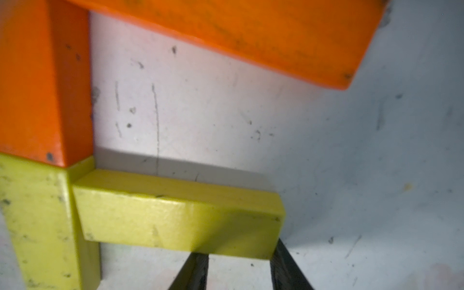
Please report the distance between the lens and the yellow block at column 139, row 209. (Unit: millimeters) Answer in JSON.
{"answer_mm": 69}
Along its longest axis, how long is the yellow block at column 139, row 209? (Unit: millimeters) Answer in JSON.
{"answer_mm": 88}
